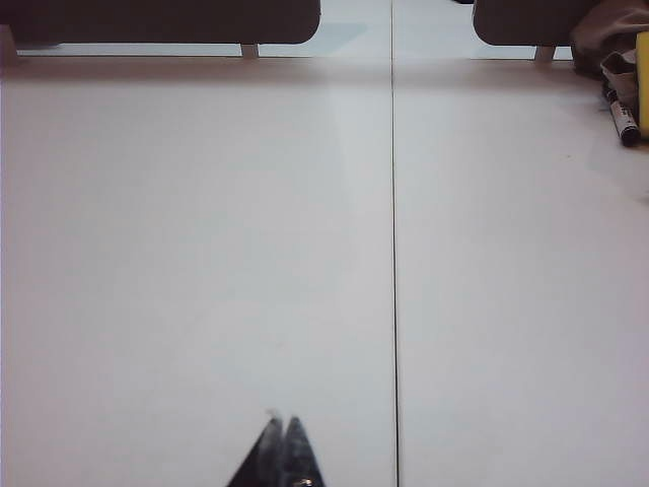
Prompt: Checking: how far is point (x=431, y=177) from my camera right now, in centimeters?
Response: 39.1 cm

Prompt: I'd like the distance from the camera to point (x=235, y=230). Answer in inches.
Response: 13.2 in

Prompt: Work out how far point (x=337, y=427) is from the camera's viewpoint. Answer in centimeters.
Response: 21.4 cm

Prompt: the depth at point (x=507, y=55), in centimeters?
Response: 64.9 cm

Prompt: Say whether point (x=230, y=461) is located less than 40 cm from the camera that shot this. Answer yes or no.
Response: Yes

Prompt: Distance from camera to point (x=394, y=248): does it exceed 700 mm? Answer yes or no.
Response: No

